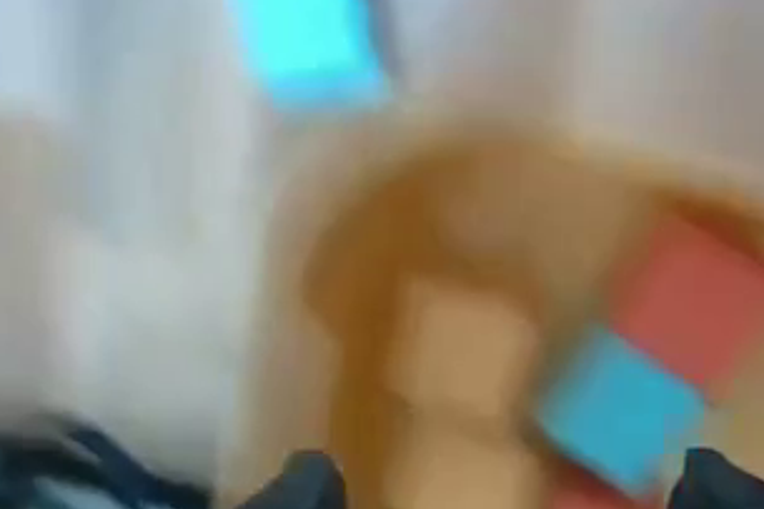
will need to grip the light blue block seen at <619, 409>, how wide is it
Give it in centimeters.

3.2 cm

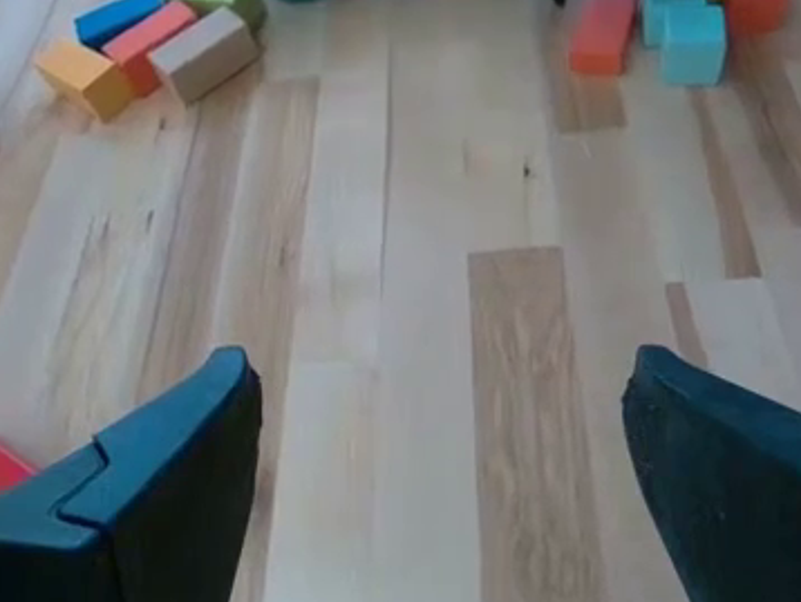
will need to grip the tan block seen at <211, 52>, how wide is it
Give it in centimeters.

3.9 cm

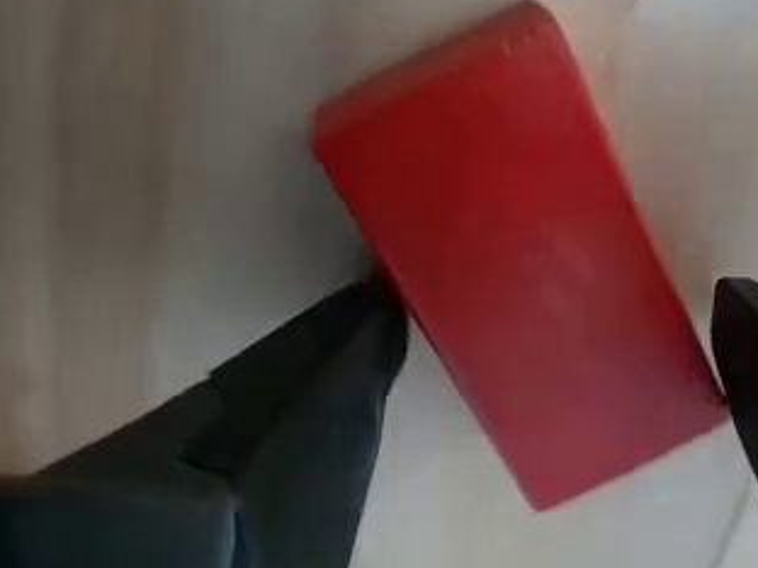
will need to grip the red block, how wide is it
Give it in centimeters.

2.9 cm

